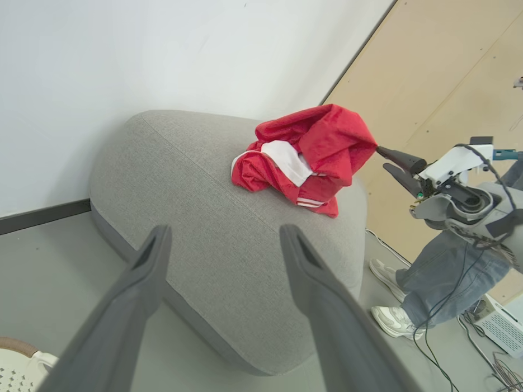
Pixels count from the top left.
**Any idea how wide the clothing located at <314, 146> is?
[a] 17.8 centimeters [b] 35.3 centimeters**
[a] 17.8 centimeters

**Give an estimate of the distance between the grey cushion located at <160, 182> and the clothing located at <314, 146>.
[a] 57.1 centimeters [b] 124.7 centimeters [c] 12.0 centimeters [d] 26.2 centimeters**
[d] 26.2 centimeters

